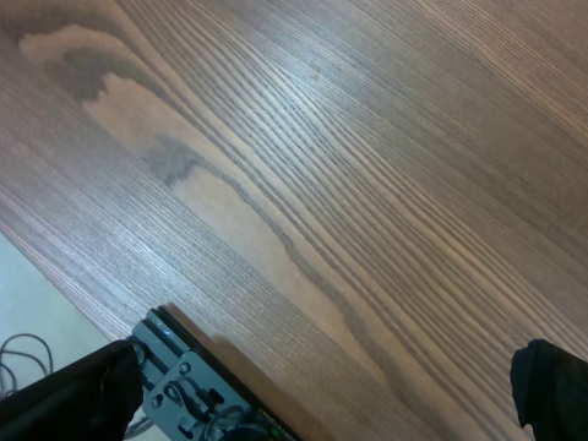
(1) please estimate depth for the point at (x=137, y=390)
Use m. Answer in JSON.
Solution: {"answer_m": 0.102}
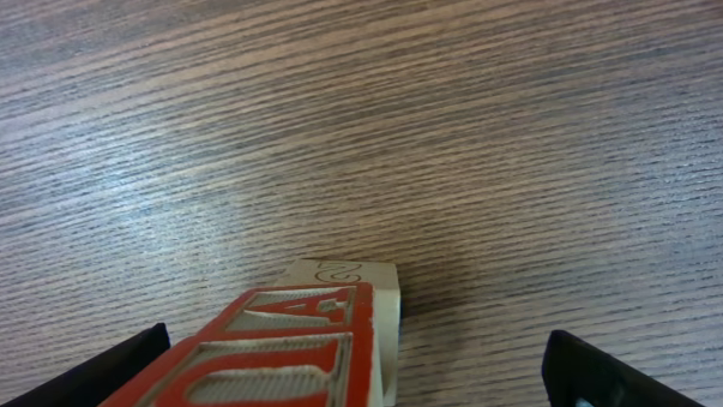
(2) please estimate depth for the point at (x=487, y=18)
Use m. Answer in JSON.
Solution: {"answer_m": 0.115}
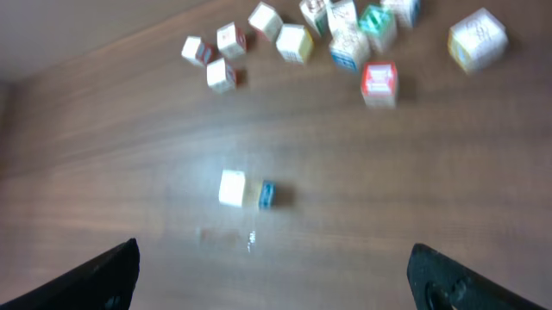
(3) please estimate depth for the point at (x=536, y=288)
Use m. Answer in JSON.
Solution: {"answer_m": 0.213}
